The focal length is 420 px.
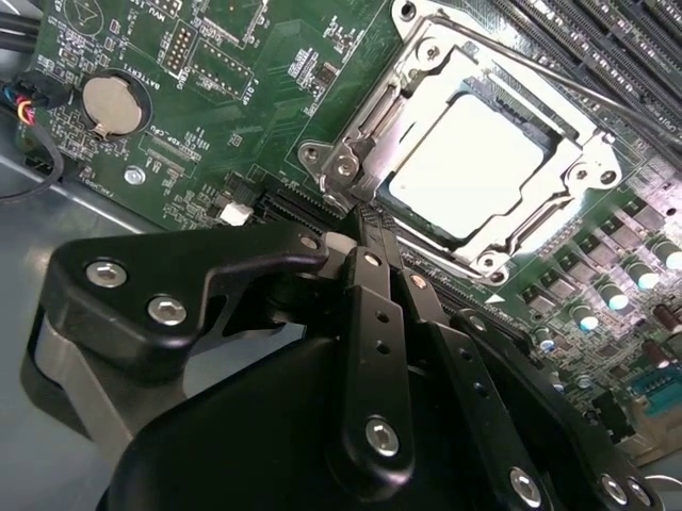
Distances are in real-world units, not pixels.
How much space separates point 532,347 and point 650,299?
54 mm

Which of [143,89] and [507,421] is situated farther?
[143,89]

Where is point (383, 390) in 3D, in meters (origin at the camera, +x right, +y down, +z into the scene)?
(0.007, 0.023, 0.072)

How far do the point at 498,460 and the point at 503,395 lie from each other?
0.04 meters

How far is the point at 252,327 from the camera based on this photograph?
0.10 m

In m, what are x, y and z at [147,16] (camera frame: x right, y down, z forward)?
(-0.061, -0.076, 0.133)

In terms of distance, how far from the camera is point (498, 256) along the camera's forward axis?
16.8 cm

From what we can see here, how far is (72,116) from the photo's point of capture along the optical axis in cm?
15.2

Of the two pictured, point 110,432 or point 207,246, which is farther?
point 207,246

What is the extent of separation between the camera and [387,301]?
100mm

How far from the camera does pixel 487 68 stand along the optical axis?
0.13 metres

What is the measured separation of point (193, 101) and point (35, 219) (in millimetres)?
70

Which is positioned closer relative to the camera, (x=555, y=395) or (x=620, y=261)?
(x=555, y=395)

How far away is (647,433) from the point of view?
201 millimetres

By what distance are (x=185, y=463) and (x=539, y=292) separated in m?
0.16

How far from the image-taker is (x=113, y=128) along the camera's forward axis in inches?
5.81

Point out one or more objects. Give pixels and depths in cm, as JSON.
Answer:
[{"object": "thin locking lever", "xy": [575, 84], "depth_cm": 13.6}]

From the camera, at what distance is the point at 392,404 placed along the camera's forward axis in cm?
7.0
